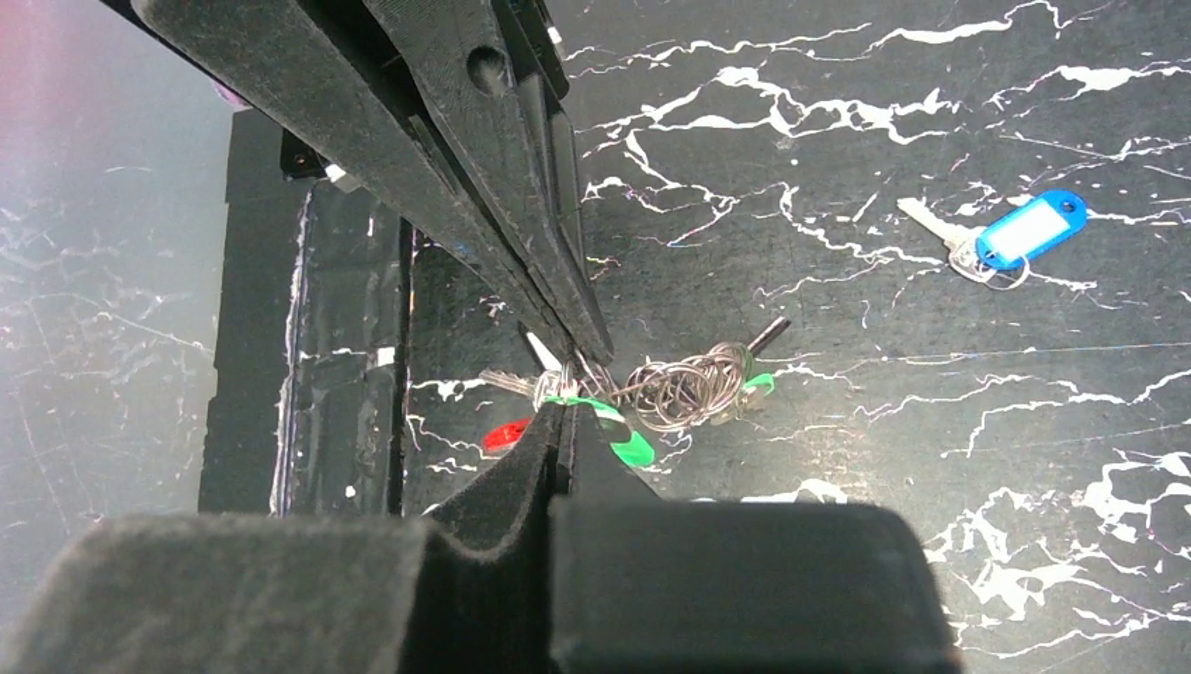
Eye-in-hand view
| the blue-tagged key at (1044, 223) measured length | 51 mm |
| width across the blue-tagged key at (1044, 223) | 22 mm |
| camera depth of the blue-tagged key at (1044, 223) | 266 mm |
